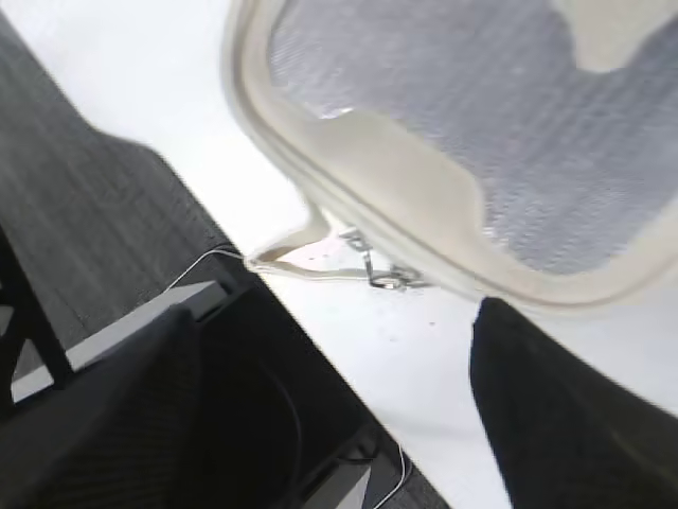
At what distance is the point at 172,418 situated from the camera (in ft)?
0.34

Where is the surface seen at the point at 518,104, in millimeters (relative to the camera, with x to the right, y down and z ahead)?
(95, -70, 279)

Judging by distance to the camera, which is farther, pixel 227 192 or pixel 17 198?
pixel 17 198

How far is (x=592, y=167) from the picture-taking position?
0.27 m

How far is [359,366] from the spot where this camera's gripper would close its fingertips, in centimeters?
18.6

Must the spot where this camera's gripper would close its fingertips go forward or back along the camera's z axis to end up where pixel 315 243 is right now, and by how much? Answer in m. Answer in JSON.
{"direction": "forward", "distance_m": 0.186}

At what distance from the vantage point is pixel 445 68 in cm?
28.7

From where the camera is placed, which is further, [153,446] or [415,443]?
[415,443]

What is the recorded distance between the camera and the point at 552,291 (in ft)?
0.91

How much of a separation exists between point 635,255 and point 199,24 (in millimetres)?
281

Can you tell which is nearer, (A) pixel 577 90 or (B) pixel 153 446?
(B) pixel 153 446

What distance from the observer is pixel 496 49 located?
0.28 meters

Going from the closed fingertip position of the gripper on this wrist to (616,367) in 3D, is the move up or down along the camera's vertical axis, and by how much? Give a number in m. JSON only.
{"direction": "down", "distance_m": 0.044}

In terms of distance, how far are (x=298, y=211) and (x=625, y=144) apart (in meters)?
0.18

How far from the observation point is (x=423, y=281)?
0.29m

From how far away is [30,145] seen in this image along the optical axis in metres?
1.42

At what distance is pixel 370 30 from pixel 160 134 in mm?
144

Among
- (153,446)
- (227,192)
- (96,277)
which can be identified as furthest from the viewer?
(96,277)

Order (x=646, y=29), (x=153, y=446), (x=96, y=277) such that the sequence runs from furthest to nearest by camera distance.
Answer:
(x=96, y=277) → (x=646, y=29) → (x=153, y=446)

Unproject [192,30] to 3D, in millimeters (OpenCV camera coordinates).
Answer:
(-92, -127, 323)

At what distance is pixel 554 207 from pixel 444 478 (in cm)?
16.0

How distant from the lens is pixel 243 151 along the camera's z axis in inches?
12.46

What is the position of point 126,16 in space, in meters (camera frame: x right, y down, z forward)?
(-0.136, -0.139, 0.332)

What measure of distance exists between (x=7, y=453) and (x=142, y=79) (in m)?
0.30

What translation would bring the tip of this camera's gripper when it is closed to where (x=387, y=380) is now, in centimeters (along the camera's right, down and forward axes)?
(2.7, 5.7, 17.6)

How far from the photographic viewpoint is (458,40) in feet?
0.94

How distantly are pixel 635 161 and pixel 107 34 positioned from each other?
1.050 ft
